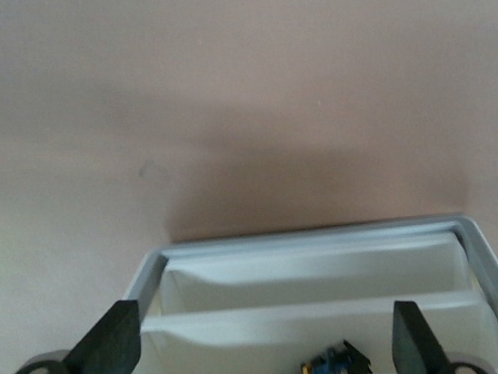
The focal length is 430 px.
Prompt: How far apart are the jaw tips and the tray located at (312, 275)? In centimetres, please. No need to be exact.
Response: About 22 cm

